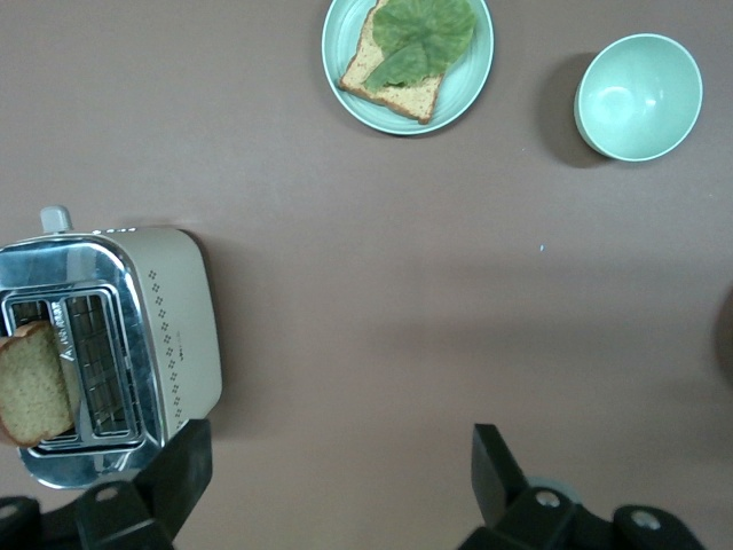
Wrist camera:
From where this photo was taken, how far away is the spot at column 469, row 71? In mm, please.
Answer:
521 millimeters
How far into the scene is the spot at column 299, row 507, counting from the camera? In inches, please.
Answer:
24.5 inches
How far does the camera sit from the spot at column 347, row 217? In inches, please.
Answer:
22.2 inches
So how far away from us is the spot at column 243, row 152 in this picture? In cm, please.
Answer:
55.6 centimeters
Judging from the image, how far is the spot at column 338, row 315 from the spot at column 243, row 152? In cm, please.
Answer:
23.9 centimeters
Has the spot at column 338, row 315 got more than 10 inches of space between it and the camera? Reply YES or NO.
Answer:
YES
